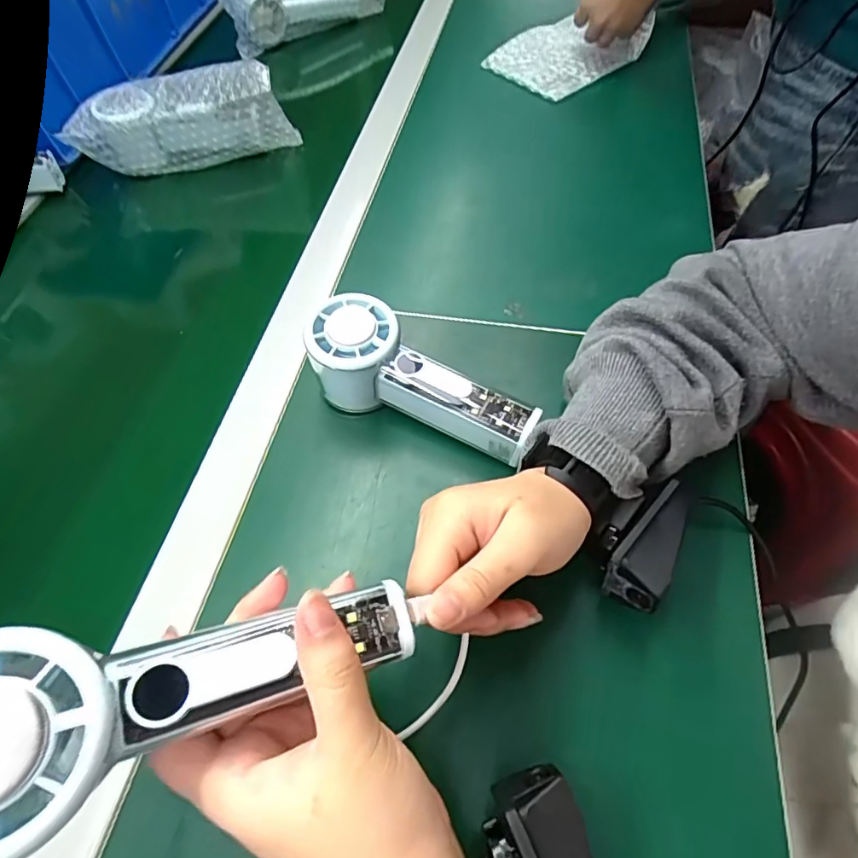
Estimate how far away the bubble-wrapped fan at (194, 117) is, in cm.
51.6
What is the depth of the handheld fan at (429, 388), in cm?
33.6
